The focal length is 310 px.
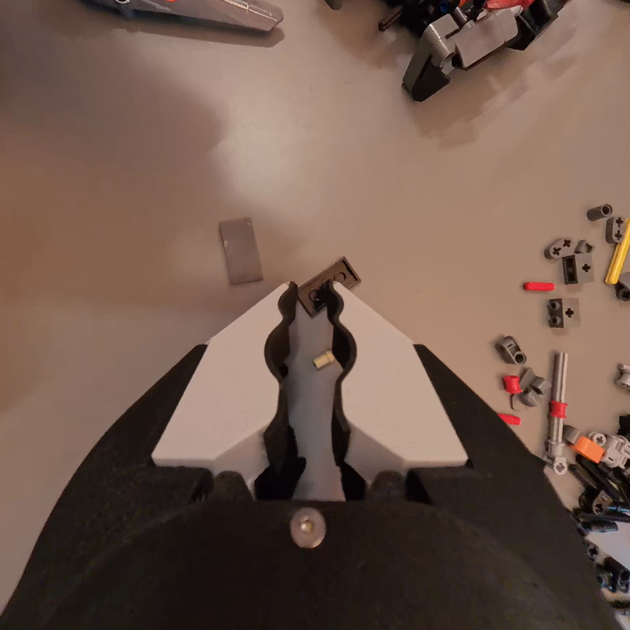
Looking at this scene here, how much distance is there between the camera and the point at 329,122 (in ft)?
0.538

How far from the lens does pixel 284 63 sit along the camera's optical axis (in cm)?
16.2

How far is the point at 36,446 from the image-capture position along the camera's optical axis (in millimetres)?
144

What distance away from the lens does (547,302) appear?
0.173 meters

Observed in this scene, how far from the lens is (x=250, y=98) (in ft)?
0.525

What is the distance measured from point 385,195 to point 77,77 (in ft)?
0.541

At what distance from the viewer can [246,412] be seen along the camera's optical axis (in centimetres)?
7.3

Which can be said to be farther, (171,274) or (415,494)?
(171,274)

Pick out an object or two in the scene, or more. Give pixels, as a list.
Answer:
- black three-hole plate (331, 276)

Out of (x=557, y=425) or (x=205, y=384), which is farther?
(x=557, y=425)

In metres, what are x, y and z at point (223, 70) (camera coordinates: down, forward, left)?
(-0.126, 0.159, 0.047)

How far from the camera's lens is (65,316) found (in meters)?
0.147

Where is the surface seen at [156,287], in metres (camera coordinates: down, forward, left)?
(-0.014, 0.152, 0.079)

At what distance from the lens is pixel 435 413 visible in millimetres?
74

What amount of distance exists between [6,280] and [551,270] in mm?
281

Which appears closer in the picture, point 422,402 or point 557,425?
point 422,402

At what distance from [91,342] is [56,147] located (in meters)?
0.097

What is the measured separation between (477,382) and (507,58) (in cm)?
18.3
